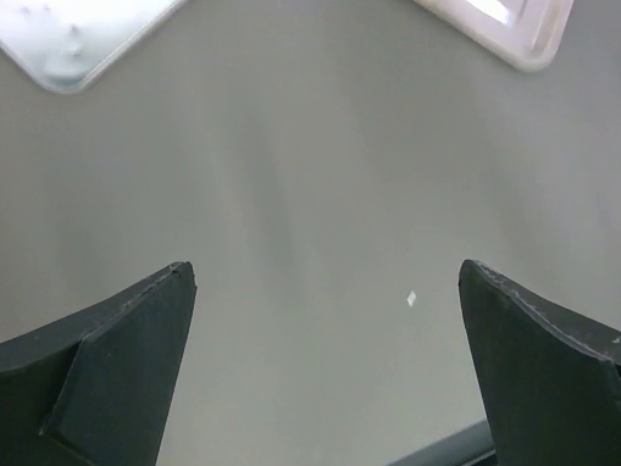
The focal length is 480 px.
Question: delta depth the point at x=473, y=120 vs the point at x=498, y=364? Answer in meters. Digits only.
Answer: 0.297

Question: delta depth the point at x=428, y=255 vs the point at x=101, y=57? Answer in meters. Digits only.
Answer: 0.070

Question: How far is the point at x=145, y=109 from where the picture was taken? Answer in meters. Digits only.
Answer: 0.331

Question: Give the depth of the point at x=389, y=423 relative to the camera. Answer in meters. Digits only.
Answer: 0.378

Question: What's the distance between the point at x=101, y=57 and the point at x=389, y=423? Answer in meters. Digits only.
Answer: 0.344

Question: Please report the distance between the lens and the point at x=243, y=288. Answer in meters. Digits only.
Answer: 0.347

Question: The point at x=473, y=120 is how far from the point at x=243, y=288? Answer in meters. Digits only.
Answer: 0.246

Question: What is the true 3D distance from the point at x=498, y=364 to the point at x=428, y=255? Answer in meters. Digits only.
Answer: 0.284

